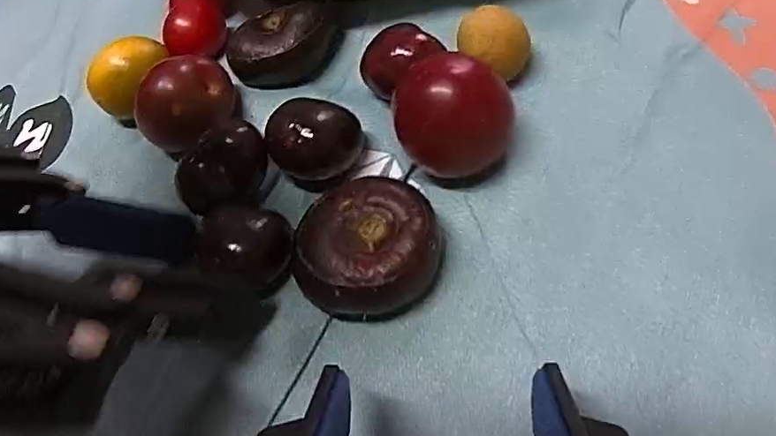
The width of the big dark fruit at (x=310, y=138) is 32 mm.
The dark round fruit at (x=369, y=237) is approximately 42 mm in width.
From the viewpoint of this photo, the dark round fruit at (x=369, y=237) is 146 mm away.
